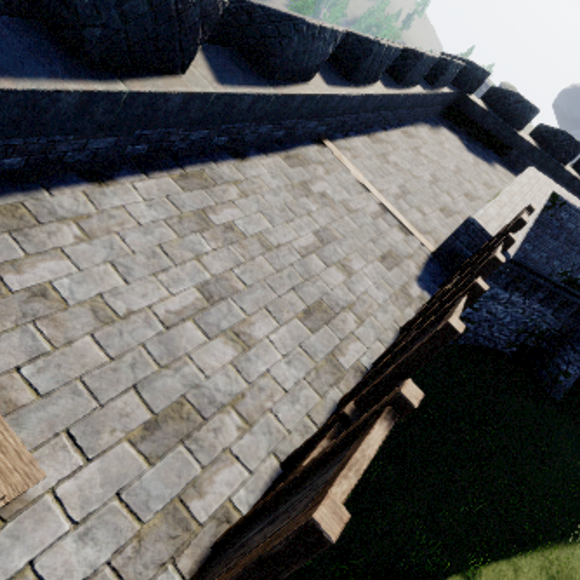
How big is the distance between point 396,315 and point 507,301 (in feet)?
46.1

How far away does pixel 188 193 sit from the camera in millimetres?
6594

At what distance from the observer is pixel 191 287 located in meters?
5.67

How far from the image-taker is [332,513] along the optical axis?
223 centimetres

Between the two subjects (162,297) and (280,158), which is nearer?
(162,297)

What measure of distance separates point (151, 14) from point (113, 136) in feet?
4.21

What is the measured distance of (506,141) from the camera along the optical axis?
62.0ft

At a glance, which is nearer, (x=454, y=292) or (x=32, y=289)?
(x=32, y=289)

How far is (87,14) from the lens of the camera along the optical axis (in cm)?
483

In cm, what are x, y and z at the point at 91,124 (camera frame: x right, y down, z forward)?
(-184, -157, 526)

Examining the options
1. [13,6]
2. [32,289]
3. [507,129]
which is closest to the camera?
[32,289]

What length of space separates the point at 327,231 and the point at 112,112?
3.61 m

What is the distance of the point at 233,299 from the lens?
5.91 metres

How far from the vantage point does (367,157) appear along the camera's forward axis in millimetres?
11003

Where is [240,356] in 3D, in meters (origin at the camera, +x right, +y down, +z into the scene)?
(-0.45, 0.60, 5.44)

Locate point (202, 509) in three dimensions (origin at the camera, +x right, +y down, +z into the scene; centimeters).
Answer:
(-61, 155, 427)

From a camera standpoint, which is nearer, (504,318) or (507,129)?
(507,129)

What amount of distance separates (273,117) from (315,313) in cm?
315

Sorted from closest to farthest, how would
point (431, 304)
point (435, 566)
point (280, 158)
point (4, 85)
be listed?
point (4, 85)
point (431, 304)
point (280, 158)
point (435, 566)

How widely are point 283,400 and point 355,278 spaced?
2676 mm

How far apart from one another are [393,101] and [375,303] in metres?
6.30

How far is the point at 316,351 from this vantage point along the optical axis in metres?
6.13

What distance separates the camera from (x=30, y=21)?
5.00 metres
